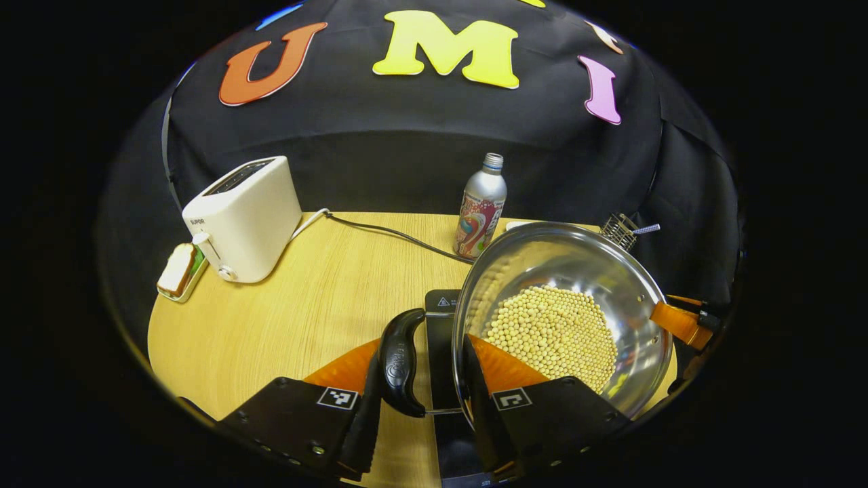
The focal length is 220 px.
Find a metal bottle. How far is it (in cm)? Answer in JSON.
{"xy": [480, 207], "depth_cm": 27.5}
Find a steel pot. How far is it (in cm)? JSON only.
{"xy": [576, 264], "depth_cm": 21.3}
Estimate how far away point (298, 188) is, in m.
0.456
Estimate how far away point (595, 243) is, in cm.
19.4
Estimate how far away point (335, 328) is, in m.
0.225
